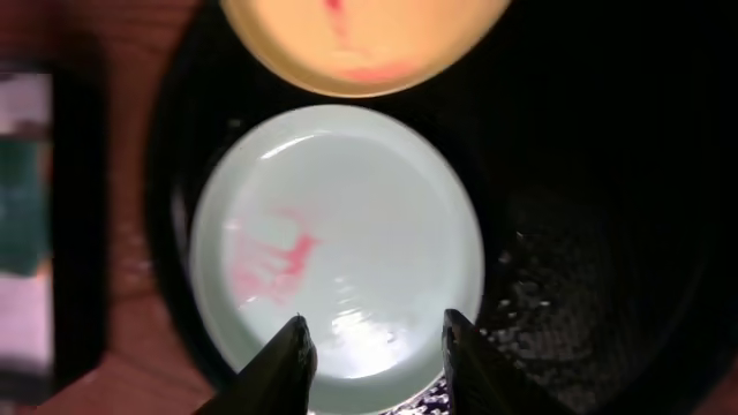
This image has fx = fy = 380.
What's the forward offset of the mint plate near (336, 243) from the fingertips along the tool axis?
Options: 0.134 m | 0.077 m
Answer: 0.134 m
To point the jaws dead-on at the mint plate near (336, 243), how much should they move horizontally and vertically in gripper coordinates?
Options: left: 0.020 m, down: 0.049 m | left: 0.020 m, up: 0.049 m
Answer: left: 0.020 m, down: 0.049 m
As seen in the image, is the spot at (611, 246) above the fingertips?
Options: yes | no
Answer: yes
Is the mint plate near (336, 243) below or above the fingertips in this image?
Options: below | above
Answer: above
